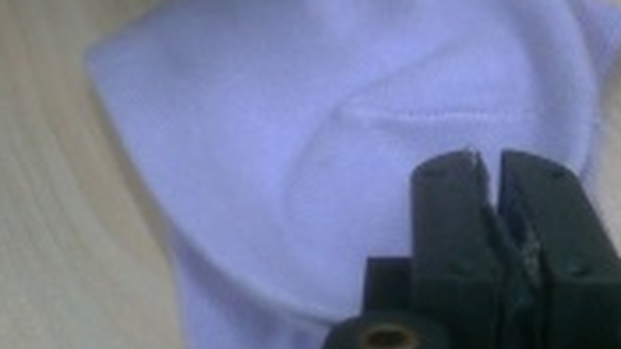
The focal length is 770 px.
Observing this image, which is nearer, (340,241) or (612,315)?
(612,315)

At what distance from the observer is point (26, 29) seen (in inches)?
7.01

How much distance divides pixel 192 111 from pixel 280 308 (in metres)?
0.037

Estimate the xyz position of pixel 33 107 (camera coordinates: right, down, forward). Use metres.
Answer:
(-0.057, -0.014, 0.170)

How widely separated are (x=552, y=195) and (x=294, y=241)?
0.137ft

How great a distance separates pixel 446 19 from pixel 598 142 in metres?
0.045

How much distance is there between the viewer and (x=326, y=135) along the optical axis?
114 mm

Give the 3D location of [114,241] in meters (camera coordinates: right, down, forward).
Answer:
(-0.037, 0.013, 0.155)

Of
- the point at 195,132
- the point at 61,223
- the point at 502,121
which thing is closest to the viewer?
the point at 502,121

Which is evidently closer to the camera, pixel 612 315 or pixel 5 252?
pixel 612 315

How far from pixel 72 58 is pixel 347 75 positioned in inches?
3.16

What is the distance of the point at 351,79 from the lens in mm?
116

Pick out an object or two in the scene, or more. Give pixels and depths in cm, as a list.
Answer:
- cloth (375, 72): 11.4 cm

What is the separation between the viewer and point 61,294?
153mm

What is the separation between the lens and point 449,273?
0.070 meters

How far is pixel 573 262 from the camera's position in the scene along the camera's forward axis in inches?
2.67

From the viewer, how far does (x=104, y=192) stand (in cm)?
15.9

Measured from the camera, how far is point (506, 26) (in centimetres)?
10.9
